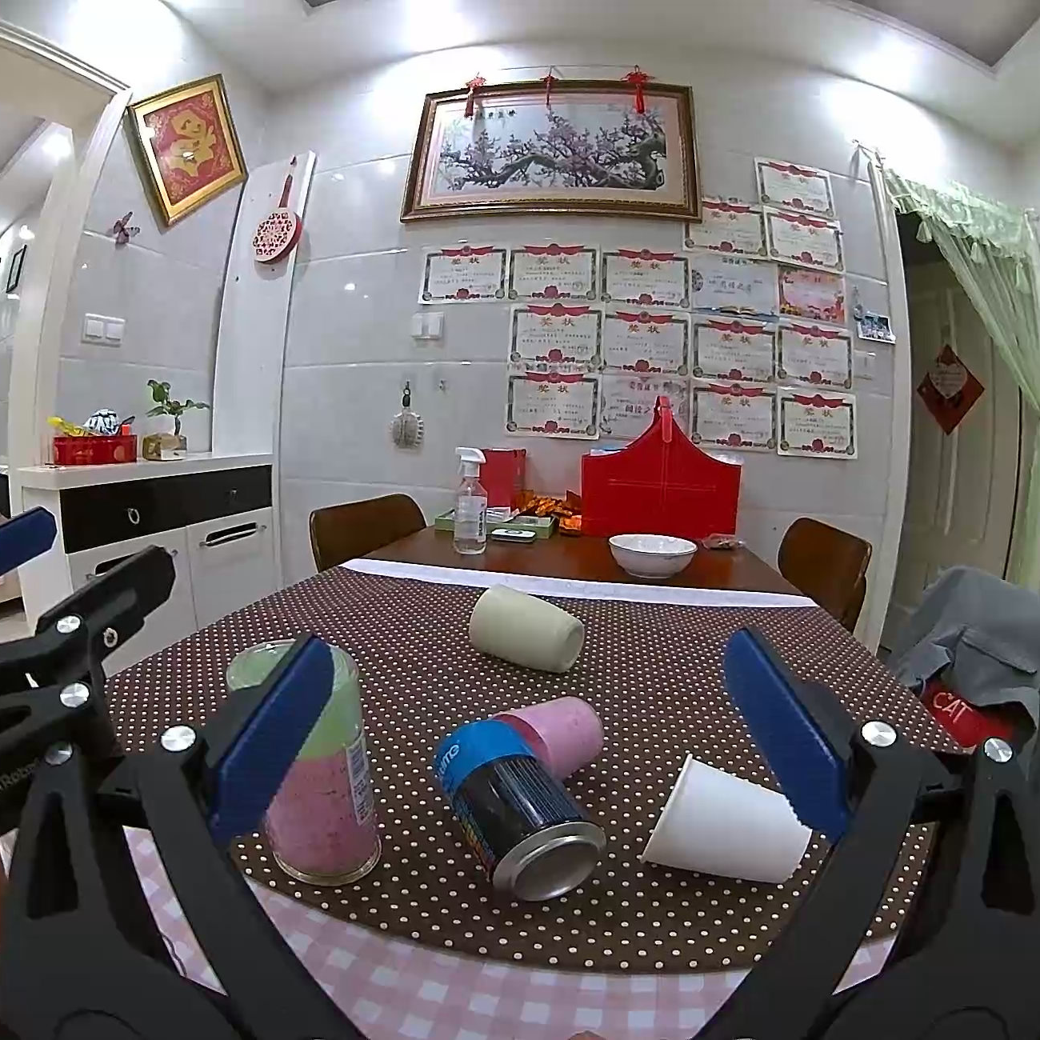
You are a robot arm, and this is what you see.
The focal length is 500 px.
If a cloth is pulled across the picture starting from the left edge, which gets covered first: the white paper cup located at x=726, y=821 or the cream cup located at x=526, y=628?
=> the cream cup
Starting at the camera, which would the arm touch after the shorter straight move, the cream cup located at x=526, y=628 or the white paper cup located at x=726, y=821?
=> the white paper cup
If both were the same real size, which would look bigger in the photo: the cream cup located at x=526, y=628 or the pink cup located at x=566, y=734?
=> the pink cup
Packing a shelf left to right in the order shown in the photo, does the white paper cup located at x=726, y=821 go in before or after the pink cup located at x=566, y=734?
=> after
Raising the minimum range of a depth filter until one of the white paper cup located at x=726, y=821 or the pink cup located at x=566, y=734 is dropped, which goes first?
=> the white paper cup
